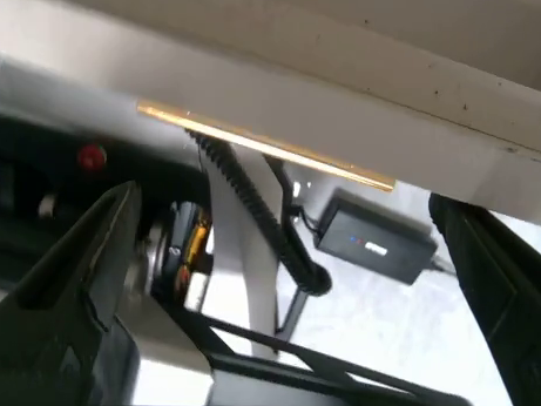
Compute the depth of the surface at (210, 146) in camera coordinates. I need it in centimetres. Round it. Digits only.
39
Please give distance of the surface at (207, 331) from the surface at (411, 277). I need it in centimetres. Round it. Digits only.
56
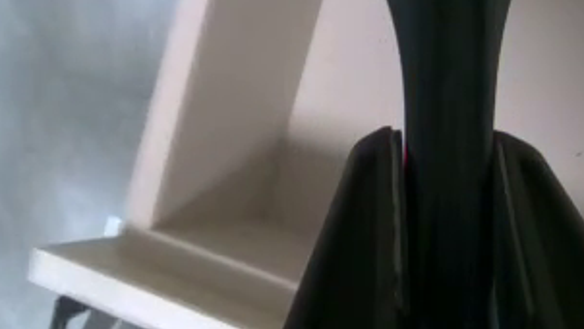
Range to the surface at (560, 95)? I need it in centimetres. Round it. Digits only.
41
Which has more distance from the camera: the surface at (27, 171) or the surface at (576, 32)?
surface at (27, 171)
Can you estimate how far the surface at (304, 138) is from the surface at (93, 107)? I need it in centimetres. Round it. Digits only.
64
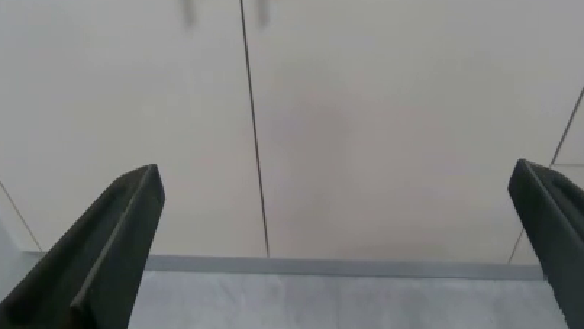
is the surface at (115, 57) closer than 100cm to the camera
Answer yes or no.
yes
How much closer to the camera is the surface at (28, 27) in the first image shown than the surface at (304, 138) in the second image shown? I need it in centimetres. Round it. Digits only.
38
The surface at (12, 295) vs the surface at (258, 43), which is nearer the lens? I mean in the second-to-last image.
surface at (258, 43)
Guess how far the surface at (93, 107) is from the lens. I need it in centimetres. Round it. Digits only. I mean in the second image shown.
104
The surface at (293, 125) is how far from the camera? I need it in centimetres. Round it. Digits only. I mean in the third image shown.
63
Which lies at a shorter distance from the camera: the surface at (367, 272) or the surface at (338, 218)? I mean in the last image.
surface at (338, 218)
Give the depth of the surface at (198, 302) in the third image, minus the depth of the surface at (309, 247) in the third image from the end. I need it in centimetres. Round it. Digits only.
13
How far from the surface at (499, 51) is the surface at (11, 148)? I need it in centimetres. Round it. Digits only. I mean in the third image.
66
